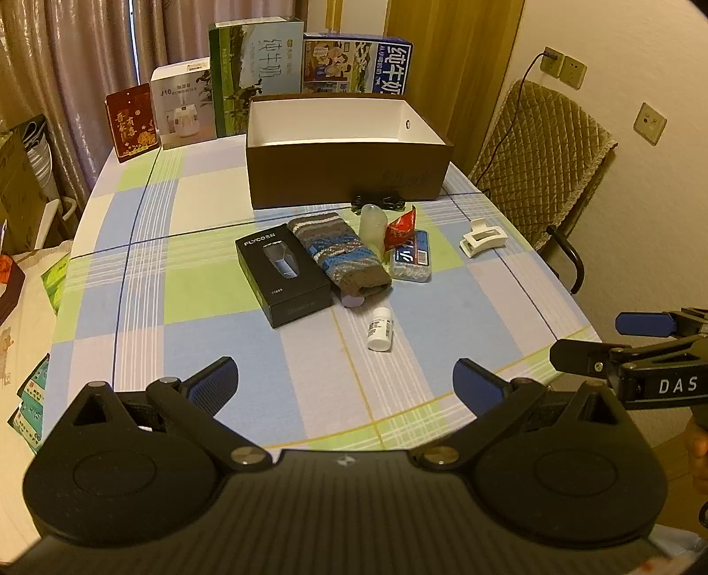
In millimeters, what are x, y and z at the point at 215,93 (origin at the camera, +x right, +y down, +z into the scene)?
(-282, -410, 599)

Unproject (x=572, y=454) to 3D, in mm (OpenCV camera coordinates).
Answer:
(48, 37, 50)

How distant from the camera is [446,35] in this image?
2.481 ft

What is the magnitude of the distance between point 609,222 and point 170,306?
1.092 metres

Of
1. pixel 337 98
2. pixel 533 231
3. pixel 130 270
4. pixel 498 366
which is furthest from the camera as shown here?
pixel 533 231

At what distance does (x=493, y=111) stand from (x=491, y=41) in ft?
0.972

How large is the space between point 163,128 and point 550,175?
1.065m

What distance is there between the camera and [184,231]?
1.603ft

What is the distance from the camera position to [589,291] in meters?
0.858

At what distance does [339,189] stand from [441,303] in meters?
0.252

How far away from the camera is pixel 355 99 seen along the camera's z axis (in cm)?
64.1

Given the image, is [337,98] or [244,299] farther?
[337,98]

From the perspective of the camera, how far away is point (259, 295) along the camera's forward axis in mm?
391

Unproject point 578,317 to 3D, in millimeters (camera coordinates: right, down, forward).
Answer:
(383, 61, 439)

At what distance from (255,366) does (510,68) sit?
1224 millimetres

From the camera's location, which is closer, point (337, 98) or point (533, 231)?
point (337, 98)

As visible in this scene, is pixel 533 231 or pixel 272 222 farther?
pixel 533 231

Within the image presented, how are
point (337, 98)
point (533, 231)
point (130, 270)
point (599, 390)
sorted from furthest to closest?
point (533, 231) → point (337, 98) → point (130, 270) → point (599, 390)

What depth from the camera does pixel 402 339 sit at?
1.310ft

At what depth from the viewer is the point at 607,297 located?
793mm

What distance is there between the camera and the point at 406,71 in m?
0.725

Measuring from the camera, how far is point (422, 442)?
0.316 m

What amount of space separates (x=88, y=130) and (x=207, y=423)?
5.945 ft
